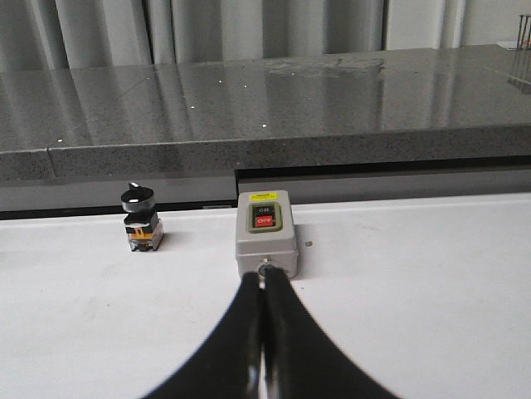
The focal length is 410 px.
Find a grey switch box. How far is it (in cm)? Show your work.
Pixel: (266, 240)
Edges: (236, 233), (294, 233)
Span in pixels = 294 - 236 = 58 px
Actual span ≈ 5.6 cm
Depth = focal length × actual span / span in pixels = 410 × 5.6 / 58 = 39.6 cm
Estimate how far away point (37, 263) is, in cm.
44.8
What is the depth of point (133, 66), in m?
1.00
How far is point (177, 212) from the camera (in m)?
0.53
